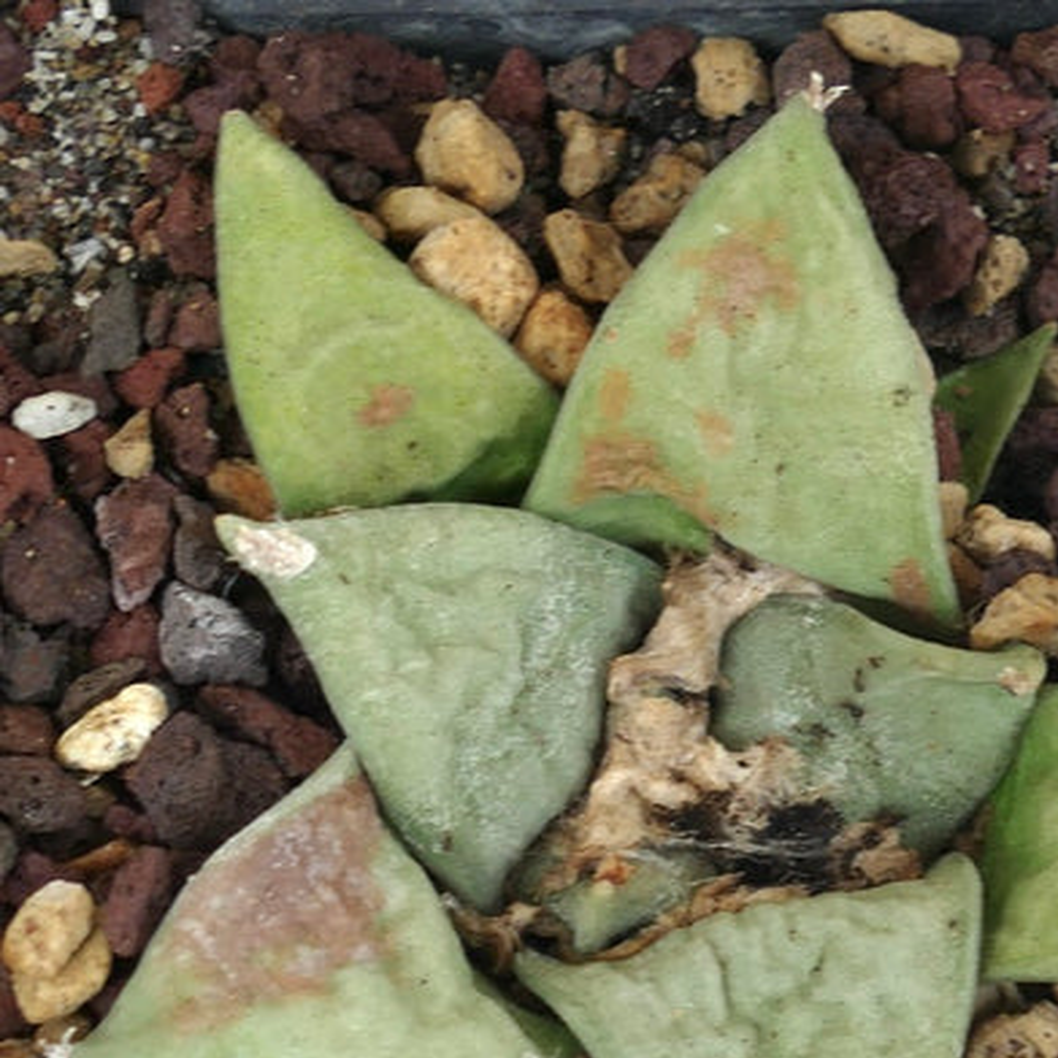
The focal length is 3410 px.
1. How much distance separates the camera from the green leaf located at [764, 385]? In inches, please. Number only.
7.3
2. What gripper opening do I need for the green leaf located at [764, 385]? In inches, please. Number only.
0.9
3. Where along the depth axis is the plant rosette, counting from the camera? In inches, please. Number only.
7.2
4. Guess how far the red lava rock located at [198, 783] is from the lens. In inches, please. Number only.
7.7
